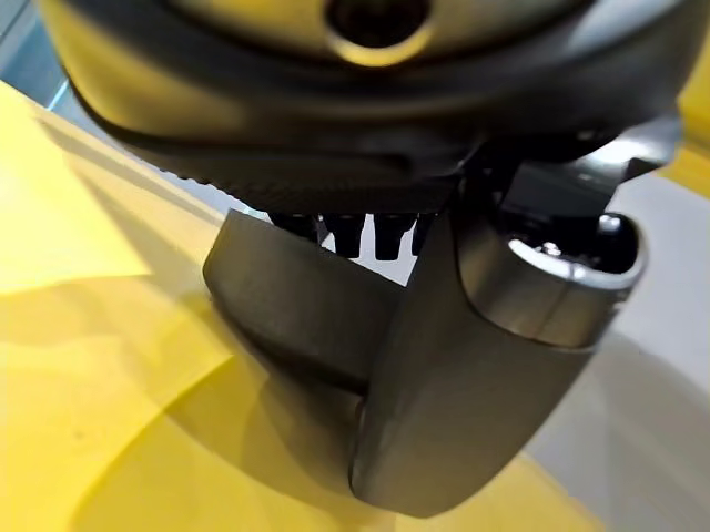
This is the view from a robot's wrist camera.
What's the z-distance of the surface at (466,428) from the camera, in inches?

roughly 3.0 in

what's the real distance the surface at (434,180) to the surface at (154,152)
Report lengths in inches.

roughly 2.0 in

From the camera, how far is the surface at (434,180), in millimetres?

roughly 64 mm

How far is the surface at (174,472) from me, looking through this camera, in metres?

roughly 0.063 m

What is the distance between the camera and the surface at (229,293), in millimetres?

roughly 104 mm

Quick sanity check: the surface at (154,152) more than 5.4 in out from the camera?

no

